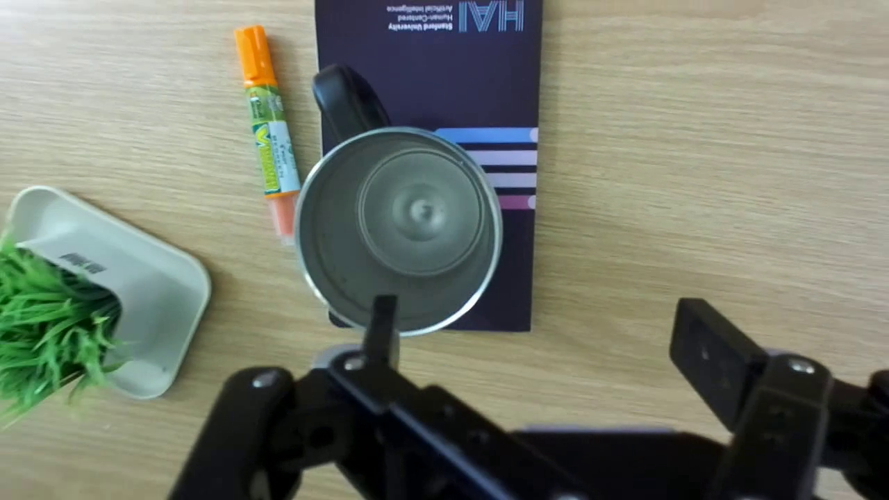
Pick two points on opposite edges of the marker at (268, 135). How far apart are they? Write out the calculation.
Actual span: about 2.0 cm
Edge pixels: (255, 138), (288, 132)
Span in pixels = sqrt((288 - 255)^2 + (138 - 132)^2) = 34 px
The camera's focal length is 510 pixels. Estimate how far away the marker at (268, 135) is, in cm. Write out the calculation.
Distance from the camera = focal length * actual span / span in pixels = 510 * 2.0 / 34 = 30.0 cm
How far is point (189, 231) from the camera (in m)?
0.34
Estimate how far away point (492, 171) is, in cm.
31.4
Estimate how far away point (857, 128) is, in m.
0.31
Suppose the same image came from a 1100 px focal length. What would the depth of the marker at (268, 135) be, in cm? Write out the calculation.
Distance from the camera = focal length * actual span / span in pixels = 1100 * 2.0 / 34 = 64.7 cm
